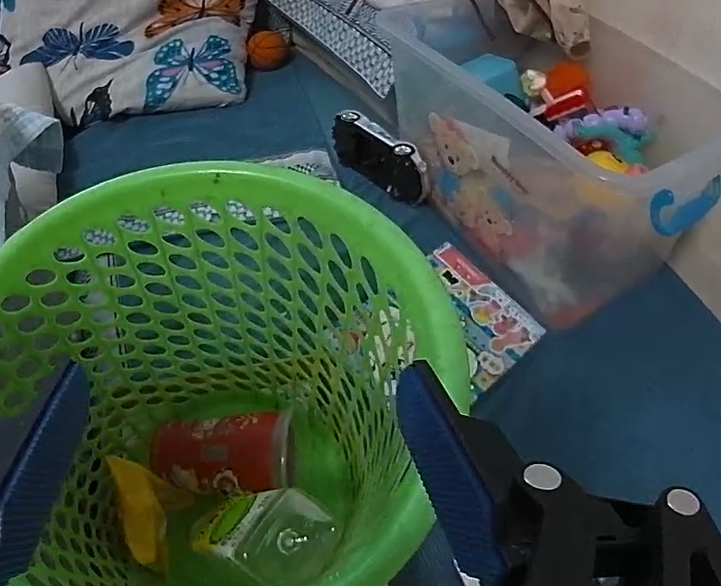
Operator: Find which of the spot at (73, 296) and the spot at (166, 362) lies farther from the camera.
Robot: The spot at (166, 362)
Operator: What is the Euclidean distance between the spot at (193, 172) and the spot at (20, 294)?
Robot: 12.9 centimeters
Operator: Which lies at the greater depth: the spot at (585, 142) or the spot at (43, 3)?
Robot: The spot at (43, 3)
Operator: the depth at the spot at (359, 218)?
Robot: 28.0 centimeters
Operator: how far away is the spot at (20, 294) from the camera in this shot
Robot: 26.5 centimeters
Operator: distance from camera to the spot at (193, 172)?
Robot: 29.9 centimeters
